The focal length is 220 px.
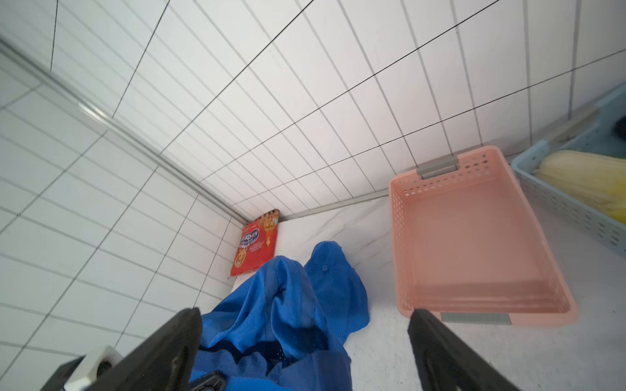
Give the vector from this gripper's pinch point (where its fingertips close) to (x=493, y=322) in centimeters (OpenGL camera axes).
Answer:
(25.9, -11.1, -20.4)

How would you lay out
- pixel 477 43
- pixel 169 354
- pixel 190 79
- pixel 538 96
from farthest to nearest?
pixel 190 79, pixel 538 96, pixel 477 43, pixel 169 354

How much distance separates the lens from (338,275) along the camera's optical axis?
19.32 inches

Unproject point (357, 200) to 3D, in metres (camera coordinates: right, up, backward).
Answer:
(0.173, -0.016, -0.714)

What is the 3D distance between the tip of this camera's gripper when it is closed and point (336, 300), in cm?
41.1

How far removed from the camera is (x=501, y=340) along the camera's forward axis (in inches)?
13.37

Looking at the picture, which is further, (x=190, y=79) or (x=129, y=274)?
(x=129, y=274)

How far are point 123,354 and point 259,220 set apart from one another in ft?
1.804

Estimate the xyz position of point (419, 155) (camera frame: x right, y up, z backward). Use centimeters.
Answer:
(29.0, 9.4, -55.0)

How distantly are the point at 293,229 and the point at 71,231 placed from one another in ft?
2.062

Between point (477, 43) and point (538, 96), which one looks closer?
point (477, 43)

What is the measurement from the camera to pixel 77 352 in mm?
547

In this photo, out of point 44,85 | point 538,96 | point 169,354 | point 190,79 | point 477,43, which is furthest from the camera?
point 44,85

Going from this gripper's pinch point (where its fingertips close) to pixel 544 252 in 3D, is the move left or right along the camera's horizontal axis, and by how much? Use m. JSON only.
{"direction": "right", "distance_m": 0.338}

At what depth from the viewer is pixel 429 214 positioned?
0.517 meters

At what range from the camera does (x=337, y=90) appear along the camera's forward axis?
47.0 centimetres

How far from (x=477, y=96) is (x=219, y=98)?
562 millimetres

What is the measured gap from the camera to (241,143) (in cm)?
65.9

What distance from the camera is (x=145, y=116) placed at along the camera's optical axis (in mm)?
660

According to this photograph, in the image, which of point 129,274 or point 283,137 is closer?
point 283,137

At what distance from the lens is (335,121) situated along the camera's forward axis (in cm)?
53.1

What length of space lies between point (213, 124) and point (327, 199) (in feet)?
1.386

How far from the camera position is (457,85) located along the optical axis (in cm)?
41.2

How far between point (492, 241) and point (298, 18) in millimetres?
520

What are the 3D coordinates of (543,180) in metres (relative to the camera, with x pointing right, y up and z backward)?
(0.405, 0.024, -0.369)

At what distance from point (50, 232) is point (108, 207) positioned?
13.0 centimetres

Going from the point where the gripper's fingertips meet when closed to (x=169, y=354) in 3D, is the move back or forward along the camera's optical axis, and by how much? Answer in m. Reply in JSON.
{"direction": "back", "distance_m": 0.021}
